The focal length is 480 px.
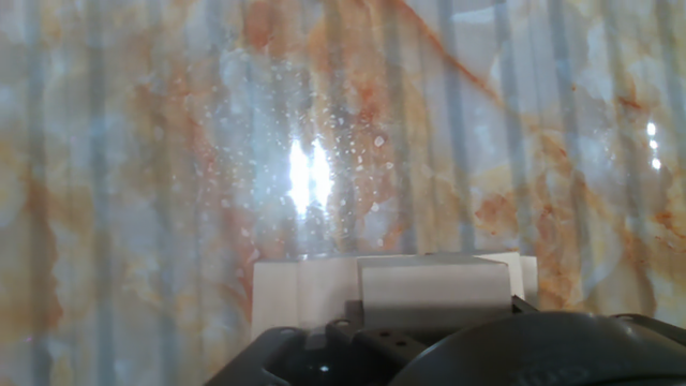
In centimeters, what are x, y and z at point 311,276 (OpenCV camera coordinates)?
(-1.8, 3.7, 22.4)

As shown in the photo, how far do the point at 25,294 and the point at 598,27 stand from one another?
0.486 metres

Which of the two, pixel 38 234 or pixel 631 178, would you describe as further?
pixel 631 178

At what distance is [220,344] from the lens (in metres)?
0.356

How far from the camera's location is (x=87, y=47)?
37.1 centimetres

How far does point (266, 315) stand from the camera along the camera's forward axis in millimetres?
304

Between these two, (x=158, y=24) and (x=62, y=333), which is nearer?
(x=62, y=333)

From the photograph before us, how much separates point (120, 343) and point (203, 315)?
2.42 inches

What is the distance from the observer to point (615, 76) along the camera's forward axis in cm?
39.1

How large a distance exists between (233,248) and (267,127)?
3.77 inches

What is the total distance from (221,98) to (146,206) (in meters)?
0.099

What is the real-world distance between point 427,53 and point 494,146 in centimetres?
9.1

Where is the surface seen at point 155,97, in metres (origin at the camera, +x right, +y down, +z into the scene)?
(-0.147, -0.075, 0.370)

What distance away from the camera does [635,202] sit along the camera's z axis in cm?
38.1

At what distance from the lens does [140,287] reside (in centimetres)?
35.7

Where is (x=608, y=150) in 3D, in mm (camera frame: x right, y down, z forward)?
(204, -35, 385)

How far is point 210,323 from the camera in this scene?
35.7cm

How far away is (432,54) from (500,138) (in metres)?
0.086

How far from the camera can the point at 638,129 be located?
0.387 metres

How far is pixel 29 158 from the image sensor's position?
36.1 cm
